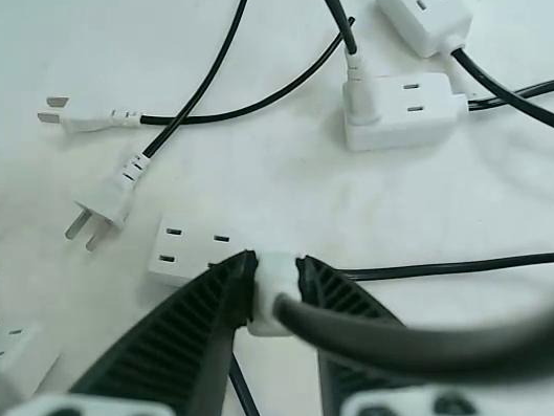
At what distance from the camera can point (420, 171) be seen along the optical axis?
0.729 feet

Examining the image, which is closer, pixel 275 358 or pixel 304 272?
pixel 304 272

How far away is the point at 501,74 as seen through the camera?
0.23 metres

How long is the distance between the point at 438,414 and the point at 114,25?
27.7cm

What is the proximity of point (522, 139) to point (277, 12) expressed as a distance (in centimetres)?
14.8

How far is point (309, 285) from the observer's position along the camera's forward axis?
0.12m

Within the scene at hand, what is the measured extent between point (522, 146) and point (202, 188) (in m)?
0.15

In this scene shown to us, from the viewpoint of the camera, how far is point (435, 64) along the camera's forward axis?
0.792 feet

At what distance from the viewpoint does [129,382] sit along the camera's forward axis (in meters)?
0.09

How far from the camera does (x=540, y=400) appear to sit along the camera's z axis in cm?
18.6

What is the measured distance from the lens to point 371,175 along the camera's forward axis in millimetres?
226

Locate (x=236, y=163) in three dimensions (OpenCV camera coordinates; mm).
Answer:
(-21, -22, 239)

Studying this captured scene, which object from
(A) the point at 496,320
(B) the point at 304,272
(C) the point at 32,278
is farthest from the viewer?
(C) the point at 32,278

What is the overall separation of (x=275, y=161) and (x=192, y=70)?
0.244ft

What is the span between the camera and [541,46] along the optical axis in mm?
233

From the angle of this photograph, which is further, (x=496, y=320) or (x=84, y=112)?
(x=84, y=112)

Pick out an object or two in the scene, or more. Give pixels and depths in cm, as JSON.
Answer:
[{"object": "white plug", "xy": [271, 290], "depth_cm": 12.1}]

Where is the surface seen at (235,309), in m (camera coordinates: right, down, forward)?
(-0.010, 0.025, 0.117)
